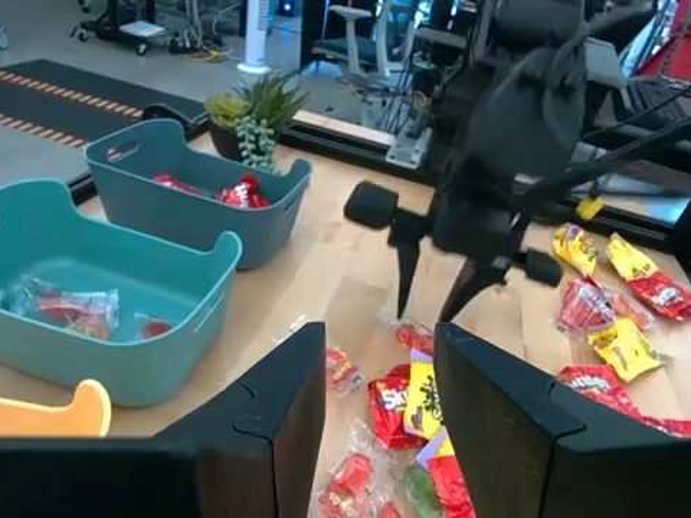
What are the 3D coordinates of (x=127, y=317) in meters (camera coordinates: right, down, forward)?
(-0.179, 0.048, 0.381)

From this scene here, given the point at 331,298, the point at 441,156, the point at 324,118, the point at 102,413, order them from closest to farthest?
the point at 102,413
the point at 331,298
the point at 441,156
the point at 324,118

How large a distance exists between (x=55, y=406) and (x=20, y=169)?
236.2 centimetres

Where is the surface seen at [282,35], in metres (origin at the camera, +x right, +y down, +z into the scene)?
(-0.636, -2.273, 4.741)

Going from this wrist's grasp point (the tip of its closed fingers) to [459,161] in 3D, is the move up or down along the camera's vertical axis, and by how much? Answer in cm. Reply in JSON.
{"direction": "up", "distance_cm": 8.5}

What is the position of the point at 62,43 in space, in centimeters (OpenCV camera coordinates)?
(-235.0, -178.8, 385.3)

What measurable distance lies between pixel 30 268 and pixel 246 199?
0.21 m

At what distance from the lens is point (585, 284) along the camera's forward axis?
52.4cm

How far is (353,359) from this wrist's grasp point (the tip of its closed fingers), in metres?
0.29

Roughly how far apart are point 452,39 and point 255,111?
0.67 metres

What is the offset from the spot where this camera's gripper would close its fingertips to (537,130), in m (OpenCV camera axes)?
(0.108, -0.100, 0.178)

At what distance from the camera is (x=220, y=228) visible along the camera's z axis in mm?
418

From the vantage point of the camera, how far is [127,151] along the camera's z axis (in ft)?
1.64

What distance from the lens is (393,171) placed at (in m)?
0.71

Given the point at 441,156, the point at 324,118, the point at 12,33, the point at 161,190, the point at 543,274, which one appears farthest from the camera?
the point at 12,33

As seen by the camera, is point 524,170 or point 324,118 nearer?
point 524,170

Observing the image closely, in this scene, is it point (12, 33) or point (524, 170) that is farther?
point (12, 33)

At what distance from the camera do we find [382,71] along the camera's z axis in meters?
3.42

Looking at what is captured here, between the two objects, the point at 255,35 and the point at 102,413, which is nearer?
the point at 102,413

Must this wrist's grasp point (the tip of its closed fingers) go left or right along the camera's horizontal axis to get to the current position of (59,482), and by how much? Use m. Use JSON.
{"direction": "left", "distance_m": 0.032}

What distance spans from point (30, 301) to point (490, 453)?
1.269 ft

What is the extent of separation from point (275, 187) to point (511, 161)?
0.30 metres

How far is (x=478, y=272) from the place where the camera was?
38.4 centimetres

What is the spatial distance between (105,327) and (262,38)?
4512mm

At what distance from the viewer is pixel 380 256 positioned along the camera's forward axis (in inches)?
20.90

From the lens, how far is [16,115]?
2646mm

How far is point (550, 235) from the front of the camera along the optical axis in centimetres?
64.8
